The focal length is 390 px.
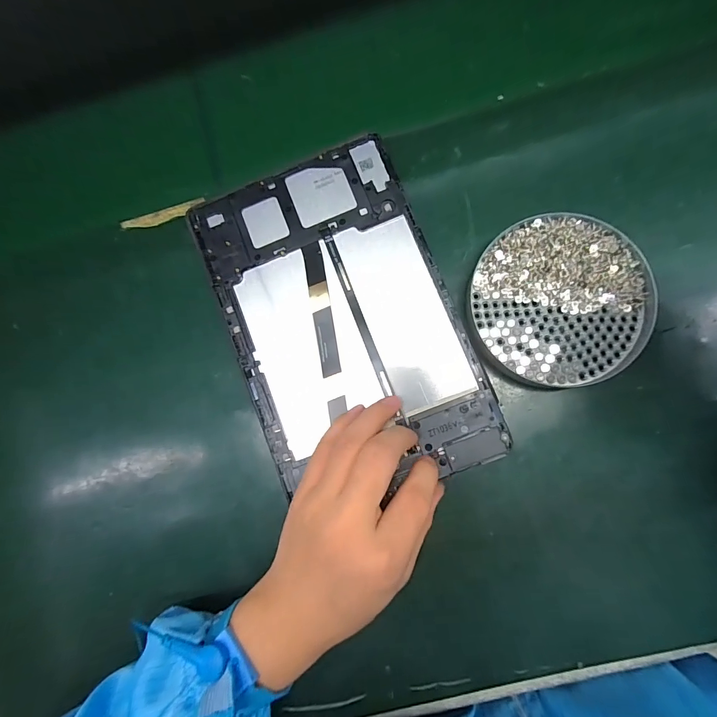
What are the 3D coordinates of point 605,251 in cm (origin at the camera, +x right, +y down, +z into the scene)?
(16.1, -7.0, 25.4)

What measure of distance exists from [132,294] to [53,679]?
1.277 ft

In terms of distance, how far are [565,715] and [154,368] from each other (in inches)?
13.68

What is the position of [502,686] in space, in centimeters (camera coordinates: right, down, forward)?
(9.1, 20.9, 24.7)

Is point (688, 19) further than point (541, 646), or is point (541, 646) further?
point (688, 19)

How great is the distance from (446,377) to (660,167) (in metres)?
0.214

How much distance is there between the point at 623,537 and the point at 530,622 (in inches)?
3.21

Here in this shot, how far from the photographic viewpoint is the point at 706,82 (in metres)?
0.278

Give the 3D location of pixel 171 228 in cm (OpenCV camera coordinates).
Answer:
(-14.4, -10.0, 29.8)

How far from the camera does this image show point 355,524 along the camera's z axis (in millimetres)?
193

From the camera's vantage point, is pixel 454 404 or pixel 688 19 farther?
pixel 688 19

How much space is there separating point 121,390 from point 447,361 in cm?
24.5

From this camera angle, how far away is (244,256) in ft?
0.916

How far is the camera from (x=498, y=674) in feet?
0.813

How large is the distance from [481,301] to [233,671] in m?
0.254

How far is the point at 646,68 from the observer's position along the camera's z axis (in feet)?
0.931

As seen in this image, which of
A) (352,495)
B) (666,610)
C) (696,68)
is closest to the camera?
(352,495)

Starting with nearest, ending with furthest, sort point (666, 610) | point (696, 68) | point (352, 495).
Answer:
1. point (352, 495)
2. point (666, 610)
3. point (696, 68)

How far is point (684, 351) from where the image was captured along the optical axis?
262 mm

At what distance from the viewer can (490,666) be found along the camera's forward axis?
0.249 meters

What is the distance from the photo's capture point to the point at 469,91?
0.976 ft

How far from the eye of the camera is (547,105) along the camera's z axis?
0.289 meters
